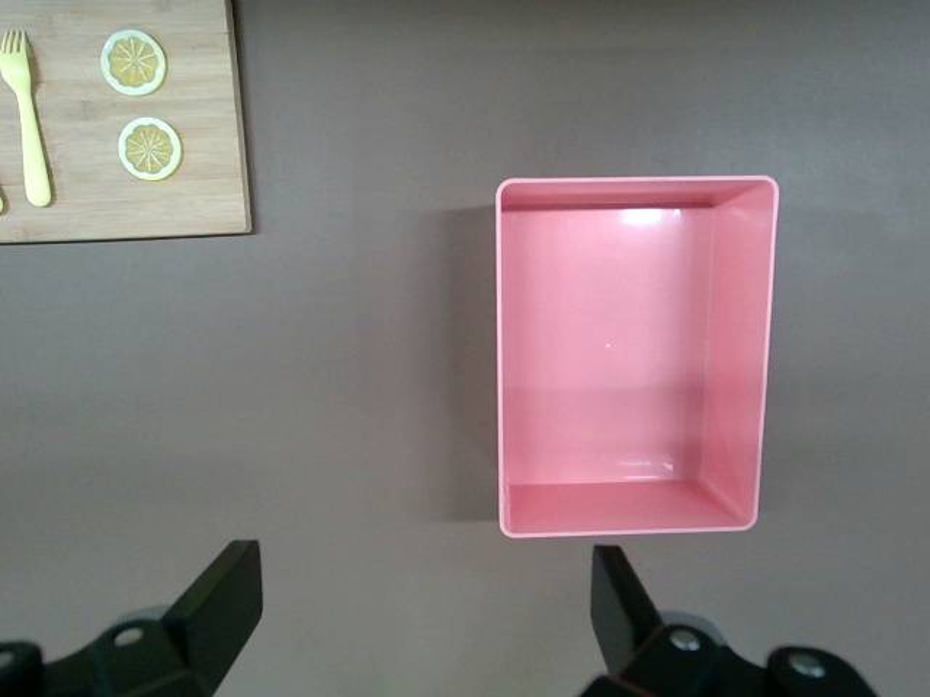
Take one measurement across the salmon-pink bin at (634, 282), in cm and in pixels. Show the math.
Physical span ≈ 25.5 cm
Edge pixels: (497, 357), (767, 355)
Apparent span = √((767 − 497)² + (357 − 355)²) = 270 px
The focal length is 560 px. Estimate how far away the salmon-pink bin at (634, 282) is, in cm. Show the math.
Depth = focal length × physical span / apparent span = 560 × 25.5 / 270 = 52.9 cm
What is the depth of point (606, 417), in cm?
60.4
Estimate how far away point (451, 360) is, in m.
0.59
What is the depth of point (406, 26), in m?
0.54
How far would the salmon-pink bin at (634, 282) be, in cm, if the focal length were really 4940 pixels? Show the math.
Depth = focal length × physical span / apparent span = 4940 × 25.5 / 270 = 466.6 cm
